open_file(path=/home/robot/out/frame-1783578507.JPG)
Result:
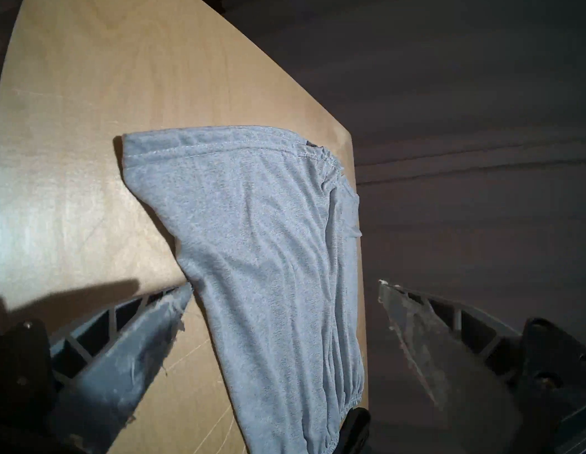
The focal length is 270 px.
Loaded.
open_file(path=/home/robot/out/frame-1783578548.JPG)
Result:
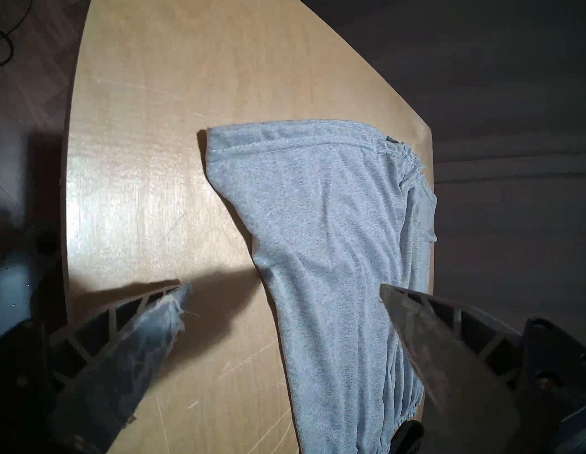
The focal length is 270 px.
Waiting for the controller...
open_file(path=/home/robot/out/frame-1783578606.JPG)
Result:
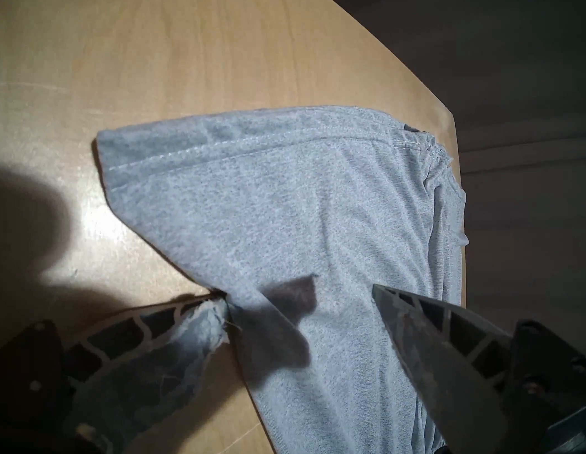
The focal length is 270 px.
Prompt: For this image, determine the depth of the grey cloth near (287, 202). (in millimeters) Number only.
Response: 137

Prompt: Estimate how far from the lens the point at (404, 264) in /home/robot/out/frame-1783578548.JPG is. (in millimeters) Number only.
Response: 354

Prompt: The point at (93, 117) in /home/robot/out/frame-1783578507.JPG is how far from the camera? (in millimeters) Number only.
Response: 118

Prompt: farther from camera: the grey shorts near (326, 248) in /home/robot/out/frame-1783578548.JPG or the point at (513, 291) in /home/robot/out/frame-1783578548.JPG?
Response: point at (513, 291) in /home/robot/out/frame-1783578548.JPG

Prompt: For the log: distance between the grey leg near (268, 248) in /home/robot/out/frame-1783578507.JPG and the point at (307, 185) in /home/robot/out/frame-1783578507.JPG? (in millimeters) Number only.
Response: 111

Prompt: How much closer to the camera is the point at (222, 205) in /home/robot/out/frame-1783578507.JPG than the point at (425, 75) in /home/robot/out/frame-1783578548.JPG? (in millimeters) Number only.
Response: 766

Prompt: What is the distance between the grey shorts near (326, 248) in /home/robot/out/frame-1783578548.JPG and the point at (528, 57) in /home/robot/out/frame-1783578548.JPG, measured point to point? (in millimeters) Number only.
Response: 1111

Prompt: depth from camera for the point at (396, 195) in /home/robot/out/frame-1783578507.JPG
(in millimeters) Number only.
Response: 1048

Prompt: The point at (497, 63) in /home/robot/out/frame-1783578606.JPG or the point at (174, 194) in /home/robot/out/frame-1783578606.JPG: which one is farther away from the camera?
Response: point at (497, 63) in /home/robot/out/frame-1783578606.JPG

